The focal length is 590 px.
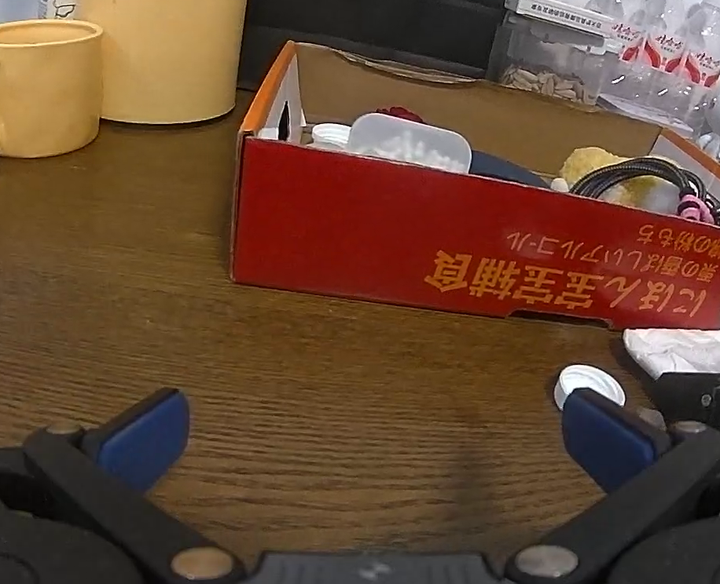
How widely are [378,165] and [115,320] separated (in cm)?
12.3

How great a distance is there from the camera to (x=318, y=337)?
241 mm

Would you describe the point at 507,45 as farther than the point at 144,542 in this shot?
Yes

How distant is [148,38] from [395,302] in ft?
0.877

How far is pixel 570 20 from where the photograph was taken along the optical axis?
46.2 centimetres

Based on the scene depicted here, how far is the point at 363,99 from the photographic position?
1.424 feet

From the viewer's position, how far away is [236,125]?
434mm

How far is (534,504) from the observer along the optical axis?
7.26 inches

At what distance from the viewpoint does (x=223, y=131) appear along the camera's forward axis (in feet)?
1.380

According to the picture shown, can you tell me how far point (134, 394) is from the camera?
0.195 metres

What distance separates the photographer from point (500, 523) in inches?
6.92

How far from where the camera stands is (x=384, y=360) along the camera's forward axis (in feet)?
0.775

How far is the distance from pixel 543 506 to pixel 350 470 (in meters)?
0.067

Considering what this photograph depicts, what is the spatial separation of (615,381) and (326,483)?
0.132 metres

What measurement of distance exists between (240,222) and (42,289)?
0.094 m

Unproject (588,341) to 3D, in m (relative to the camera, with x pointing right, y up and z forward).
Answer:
(0.111, -0.026, 0.272)

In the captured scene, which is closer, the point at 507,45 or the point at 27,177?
the point at 27,177

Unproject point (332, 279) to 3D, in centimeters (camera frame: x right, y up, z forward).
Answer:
(-1.2, 0.6, 26.0)

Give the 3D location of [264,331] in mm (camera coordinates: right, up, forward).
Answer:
(-39, -16, 238)

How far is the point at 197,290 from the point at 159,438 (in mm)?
137

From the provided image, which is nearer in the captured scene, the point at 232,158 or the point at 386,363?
the point at 386,363

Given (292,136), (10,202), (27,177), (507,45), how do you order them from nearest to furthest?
(10,202) → (27,177) → (292,136) → (507,45)

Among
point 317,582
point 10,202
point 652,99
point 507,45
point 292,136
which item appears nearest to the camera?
point 317,582
